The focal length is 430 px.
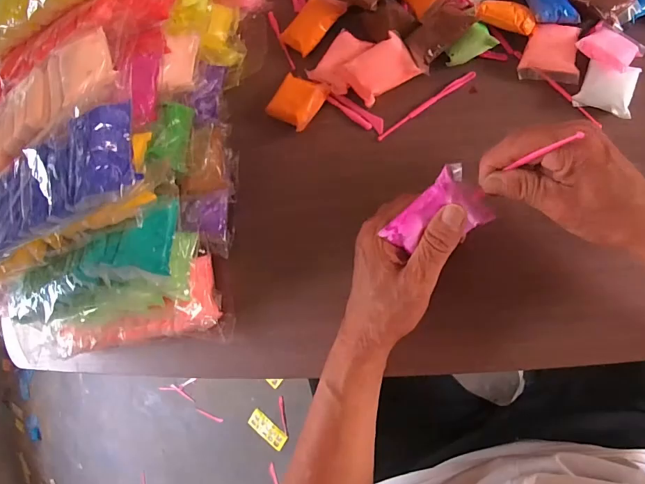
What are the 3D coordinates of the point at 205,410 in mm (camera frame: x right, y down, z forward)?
(-369, 459, 1149)

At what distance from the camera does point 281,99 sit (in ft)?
1.326

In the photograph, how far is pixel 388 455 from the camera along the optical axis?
417 millimetres

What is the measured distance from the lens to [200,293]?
15.36 inches

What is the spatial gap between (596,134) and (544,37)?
0.542ft

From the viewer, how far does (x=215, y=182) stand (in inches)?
14.86

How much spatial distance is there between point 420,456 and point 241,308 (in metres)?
0.237

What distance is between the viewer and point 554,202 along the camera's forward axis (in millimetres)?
231

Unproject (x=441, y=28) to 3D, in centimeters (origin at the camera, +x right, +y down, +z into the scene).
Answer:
(8.9, -19.4, 33.9)

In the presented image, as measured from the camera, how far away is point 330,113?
0.399 m

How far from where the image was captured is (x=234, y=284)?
41.3 centimetres

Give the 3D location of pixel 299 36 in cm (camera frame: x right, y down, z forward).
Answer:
(-4.0, -21.6, 41.9)

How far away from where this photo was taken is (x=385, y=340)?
0.295m

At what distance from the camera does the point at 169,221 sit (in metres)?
0.331

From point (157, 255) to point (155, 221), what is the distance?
26mm
